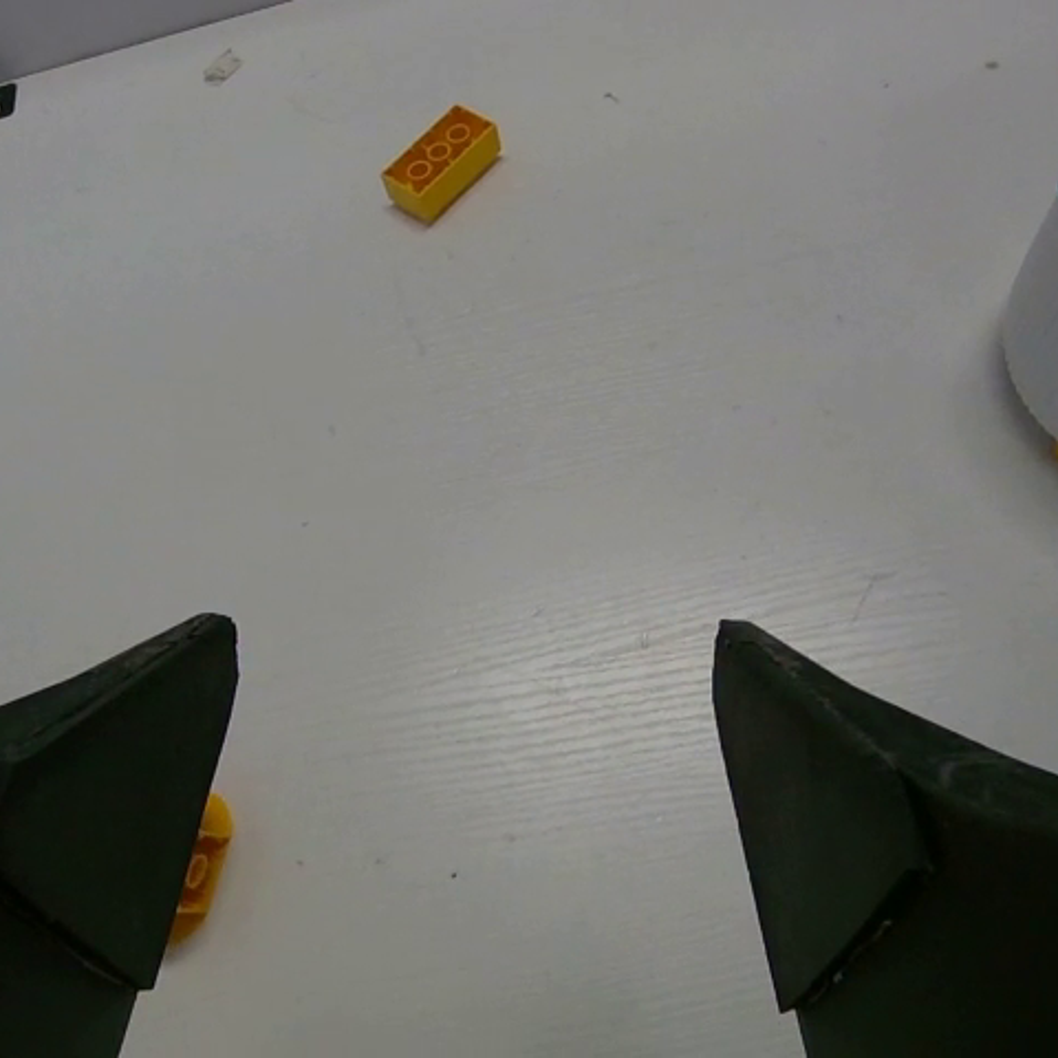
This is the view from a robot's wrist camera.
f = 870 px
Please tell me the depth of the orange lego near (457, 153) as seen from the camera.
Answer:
19.2 inches
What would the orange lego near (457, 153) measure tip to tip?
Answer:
2.8 inches
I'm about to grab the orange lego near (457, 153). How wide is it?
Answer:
1.5 inches
